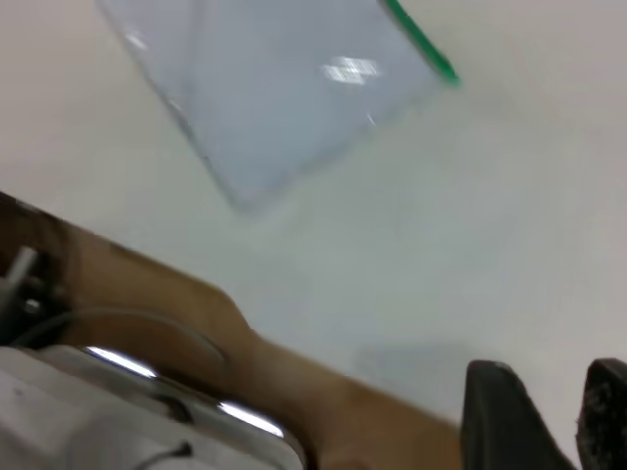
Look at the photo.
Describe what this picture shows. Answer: A blurry close view shows a shiny, pale plastic bag with a green strip along one edge on a white surface, with a silver-rimmed object over a brown area at the lower left and dark gripper fingers at the lower right.
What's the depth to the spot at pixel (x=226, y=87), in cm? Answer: 57.2 centimetres
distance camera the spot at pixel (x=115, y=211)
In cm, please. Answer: 56.1 centimetres
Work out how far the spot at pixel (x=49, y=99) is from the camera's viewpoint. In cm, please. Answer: 58.2 centimetres
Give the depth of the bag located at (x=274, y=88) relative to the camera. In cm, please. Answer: 57.0 centimetres
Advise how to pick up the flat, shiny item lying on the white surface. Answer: Pinch an edge gently
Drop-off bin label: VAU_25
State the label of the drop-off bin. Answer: VAU_25
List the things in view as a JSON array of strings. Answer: ["plastic bag with green strip", "white surface", "brown area", "silver-rimmed object", "thin cable", "dark gripper fingers"]
